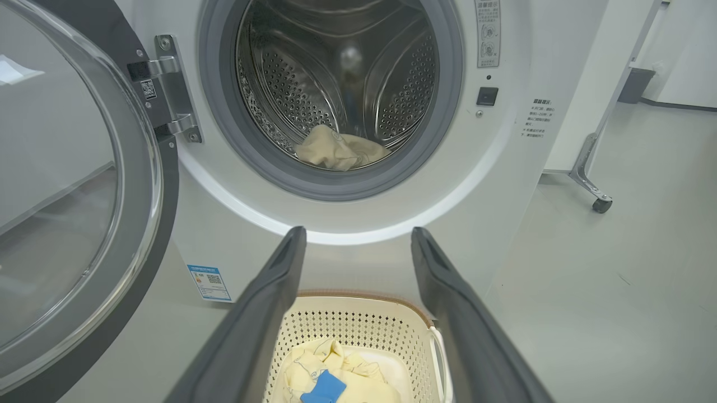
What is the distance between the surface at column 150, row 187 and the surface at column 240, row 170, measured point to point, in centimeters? 12.7 centimeters
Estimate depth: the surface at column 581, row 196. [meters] 1.010 meters
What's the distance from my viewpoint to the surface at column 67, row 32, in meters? 0.208 meters
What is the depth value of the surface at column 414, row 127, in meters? 0.408 meters
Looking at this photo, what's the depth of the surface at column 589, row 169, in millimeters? 1064 millimeters
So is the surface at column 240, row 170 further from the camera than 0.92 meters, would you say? nope
